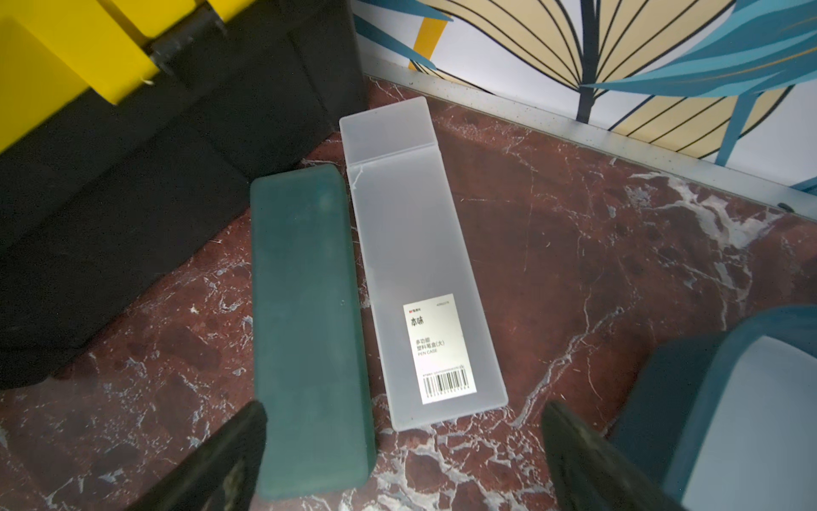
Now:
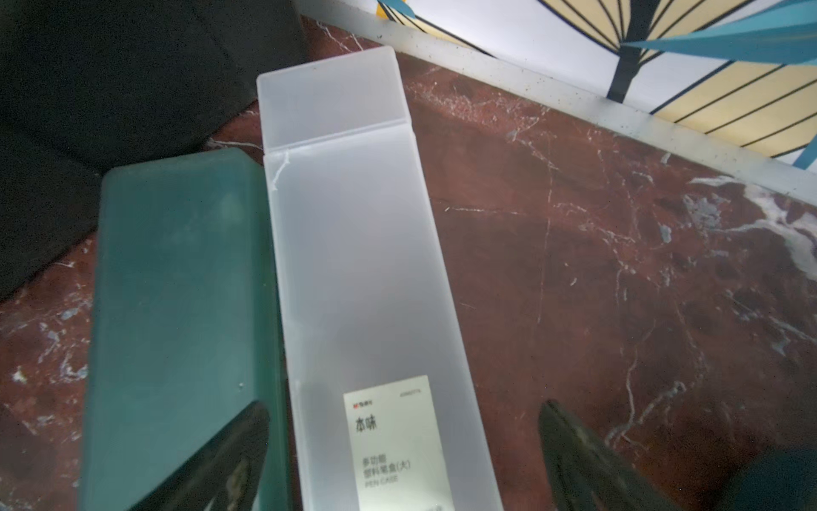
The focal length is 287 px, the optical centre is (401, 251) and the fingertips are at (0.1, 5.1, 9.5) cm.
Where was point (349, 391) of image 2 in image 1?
[406, 303]
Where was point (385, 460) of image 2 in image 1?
[429, 341]
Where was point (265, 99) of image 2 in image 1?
[345, 132]
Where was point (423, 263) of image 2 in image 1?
[448, 230]
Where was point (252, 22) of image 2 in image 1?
[340, 87]
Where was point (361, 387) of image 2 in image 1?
[413, 301]
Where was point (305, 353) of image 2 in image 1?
[378, 284]
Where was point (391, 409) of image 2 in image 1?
[431, 312]
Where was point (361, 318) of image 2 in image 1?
[411, 262]
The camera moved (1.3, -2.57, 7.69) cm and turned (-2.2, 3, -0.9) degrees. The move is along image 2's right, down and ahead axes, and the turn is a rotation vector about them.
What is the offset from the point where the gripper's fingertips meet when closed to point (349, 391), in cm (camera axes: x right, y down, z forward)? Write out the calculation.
Same point in image 1: (406, 303)
Lens distortion: small
Without the rotation = (406, 303) rotated by (2.2, -3, 0.9) degrees = (390, 292)
Disparity in y = 292 - 391 = -99 px
Pixels from centre = 292 - 251 = 41 px
Depth = (focal length * move down - pixels from centre * move ahead) / disparity = (287 * (-2.57) - 41 * 7.69) / (-99) = (-737.59 - 315.29) / (-99) = -1052.88 / (-99) = 10.6 cm
Right of the camera: about -1.9 cm
Down from the camera: about 4.8 cm
Offset = (right, down, depth) - fingertips = (-1.9, 4.8, 10.6) - (0.1, 5.1, 9.5) = (-2.0, -0.3, 1.1) cm
Between the fingers? maybe
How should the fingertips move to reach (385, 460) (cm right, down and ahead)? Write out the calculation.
Same point in image 1: (429, 341)
Lens distortion: small
Without the rotation = (429, 341) rotated by (2.2, -3, 0.9) degrees = (412, 329)
Disparity in y = 329 - 460 = -131 px
Pixels from centre = 329 - 251 = 78 px
Depth = (focal length * move down - pixels from centre * move ahead) / disparity = (287 * (-2.57) - 78 * 7.69) / (-131) = (-737.59 - 599.82) / (-131) = -1337.41 / (-131) = 10.2 cm
Right of the camera: about -0.6 cm
Down from the camera: about 6.9 cm
Offset = (right, down, depth) - fingertips = (-0.6, 6.9, 10.2) - (0.1, 5.1, 9.5) = (-0.7, 1.8, 0.7) cm
Between the fingers? no
